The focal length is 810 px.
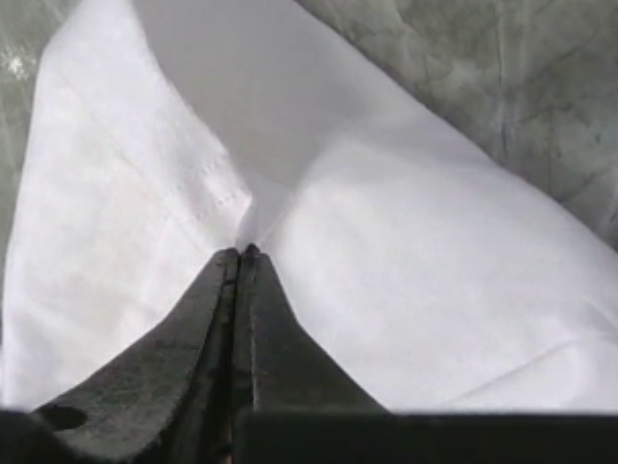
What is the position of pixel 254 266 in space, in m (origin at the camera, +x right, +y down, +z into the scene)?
(-0.009, 0.006, 0.133)

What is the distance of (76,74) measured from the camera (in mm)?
173

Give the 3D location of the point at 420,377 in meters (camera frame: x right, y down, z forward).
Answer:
(0.026, 0.034, 0.193)

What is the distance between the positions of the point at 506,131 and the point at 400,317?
5.1 centimetres

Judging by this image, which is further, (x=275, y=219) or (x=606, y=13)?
(x=275, y=219)

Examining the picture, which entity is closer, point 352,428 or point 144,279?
point 352,428

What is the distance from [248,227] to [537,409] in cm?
7.6

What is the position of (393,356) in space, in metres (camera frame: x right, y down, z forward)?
(0.020, 0.029, 0.193)

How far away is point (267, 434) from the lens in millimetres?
34

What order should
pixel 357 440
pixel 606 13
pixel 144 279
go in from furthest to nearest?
pixel 144 279
pixel 606 13
pixel 357 440

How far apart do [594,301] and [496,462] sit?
5.26 inches

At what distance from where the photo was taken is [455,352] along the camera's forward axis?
18.5 centimetres

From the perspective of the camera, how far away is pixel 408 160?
0.547 feet

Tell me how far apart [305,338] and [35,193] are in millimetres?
124

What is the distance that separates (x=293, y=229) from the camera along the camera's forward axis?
186mm

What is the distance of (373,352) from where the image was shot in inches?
7.68

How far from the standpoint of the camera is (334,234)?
0.183 metres

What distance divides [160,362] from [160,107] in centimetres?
8.6

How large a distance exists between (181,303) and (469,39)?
7.8 centimetres

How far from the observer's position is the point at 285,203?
18.1 cm

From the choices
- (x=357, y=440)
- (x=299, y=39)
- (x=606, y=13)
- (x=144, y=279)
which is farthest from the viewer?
(x=144, y=279)

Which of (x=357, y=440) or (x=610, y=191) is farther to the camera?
(x=610, y=191)

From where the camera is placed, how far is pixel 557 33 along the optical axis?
14.6 centimetres
